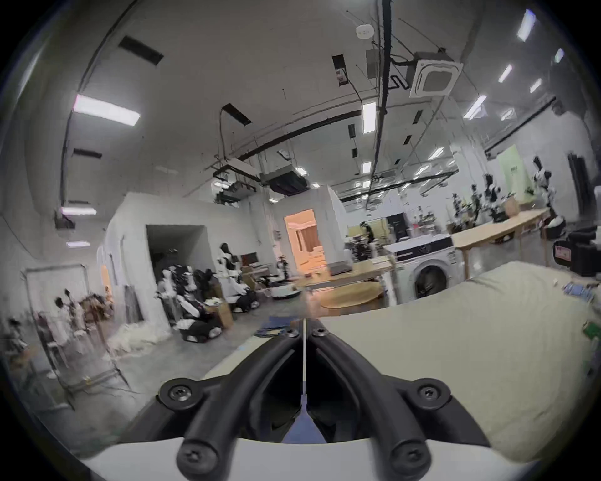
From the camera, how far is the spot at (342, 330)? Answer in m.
0.876 m
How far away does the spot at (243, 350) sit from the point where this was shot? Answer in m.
0.849 m
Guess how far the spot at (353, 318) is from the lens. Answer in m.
0.976 m
